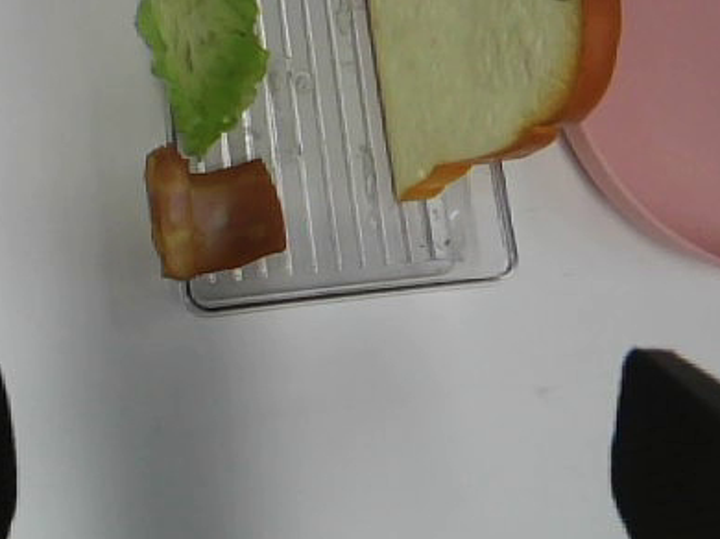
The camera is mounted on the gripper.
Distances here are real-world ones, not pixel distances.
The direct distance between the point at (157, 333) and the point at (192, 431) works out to 0.041 meters.
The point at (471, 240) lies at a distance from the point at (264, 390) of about 0.115 meters.
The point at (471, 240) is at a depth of 0.417 meters.
